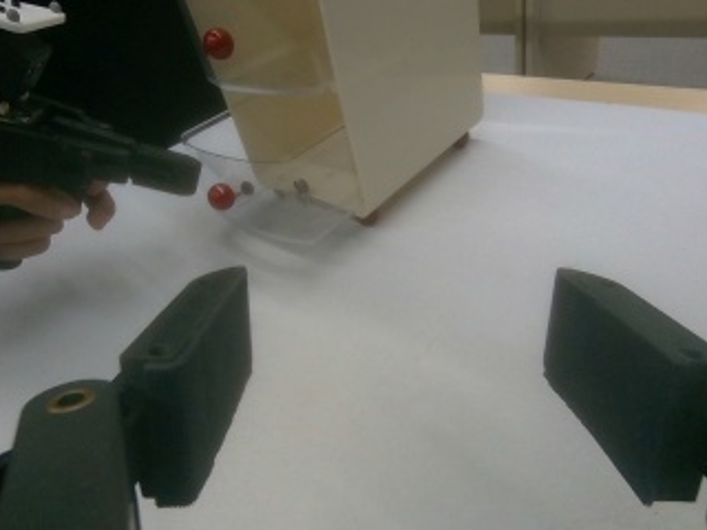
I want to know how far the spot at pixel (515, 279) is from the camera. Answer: About 272 mm.
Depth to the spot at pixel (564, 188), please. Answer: About 329 mm.
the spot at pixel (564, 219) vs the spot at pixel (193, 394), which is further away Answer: The spot at pixel (564, 219).
